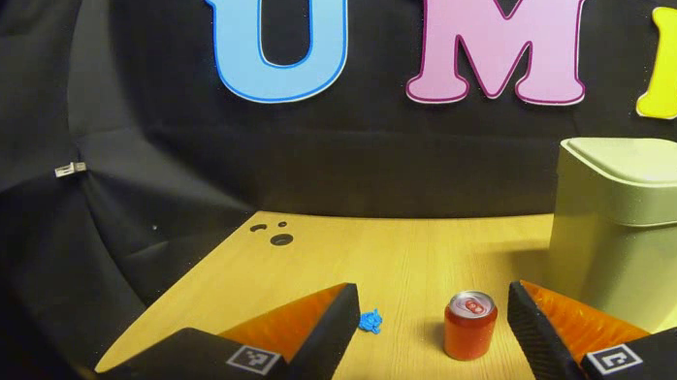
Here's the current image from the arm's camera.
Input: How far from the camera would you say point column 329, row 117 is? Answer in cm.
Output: Approximately 59.7cm
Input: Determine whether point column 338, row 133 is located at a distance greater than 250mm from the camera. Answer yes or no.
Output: Yes
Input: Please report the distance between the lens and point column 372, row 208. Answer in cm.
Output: Approximately 69.9cm
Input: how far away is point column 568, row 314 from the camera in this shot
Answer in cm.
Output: Approximately 9.6cm
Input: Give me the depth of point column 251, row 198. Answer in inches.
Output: Approximately 30.0in
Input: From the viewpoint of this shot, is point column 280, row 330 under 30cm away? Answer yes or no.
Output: Yes
